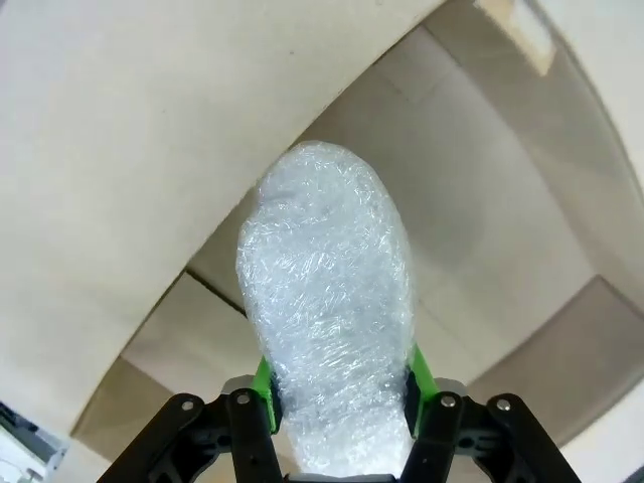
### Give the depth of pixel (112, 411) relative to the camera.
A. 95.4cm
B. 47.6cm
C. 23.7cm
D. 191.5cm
C. 23.7cm

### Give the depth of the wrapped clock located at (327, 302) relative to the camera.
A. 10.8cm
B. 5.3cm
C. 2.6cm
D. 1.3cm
A. 10.8cm

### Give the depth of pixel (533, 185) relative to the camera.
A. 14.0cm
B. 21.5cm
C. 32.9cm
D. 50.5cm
B. 21.5cm

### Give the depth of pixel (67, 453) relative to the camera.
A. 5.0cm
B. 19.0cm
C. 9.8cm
B. 19.0cm

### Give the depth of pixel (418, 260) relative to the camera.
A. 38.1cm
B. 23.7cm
B. 23.7cm

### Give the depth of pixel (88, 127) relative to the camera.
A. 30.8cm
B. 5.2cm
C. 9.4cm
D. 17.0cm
C. 9.4cm

